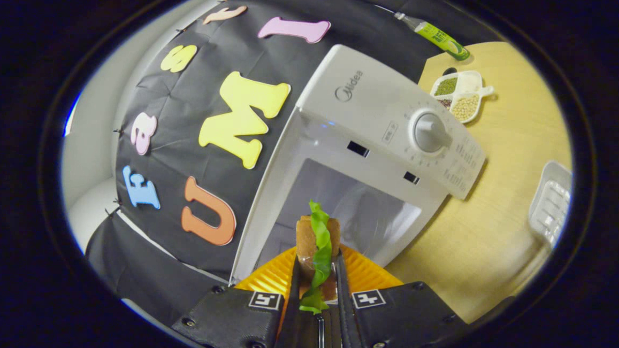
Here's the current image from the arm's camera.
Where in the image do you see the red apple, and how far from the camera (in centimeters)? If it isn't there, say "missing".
missing

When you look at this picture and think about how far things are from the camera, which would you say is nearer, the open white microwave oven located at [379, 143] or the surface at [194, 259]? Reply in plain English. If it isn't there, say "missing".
Depth-wise, of the open white microwave oven located at [379, 143] and the surface at [194, 259], the nearer is the open white microwave oven located at [379, 143].

